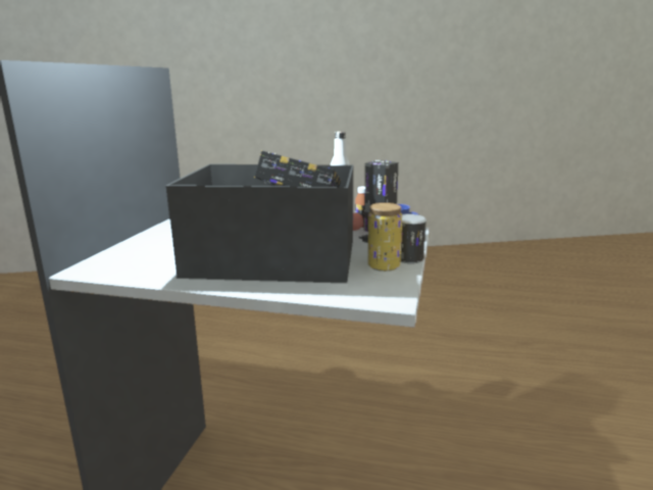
[request] Depth to the box at 380,185, please. Report lengths in inches. No need to be exact.
[reply] 55 inches
[request] Which one is more in the foreground, the spot at 409,226 or the spot at 425,363?
[reply] the spot at 409,226
[request] How far off is the spot at 419,225 from the box at 380,185 in inches? No need to be exact.
[reply] 10 inches
[request] From the camera, how far is the jar at 385,237 in inches? No need to be exact.
[reply] 45 inches
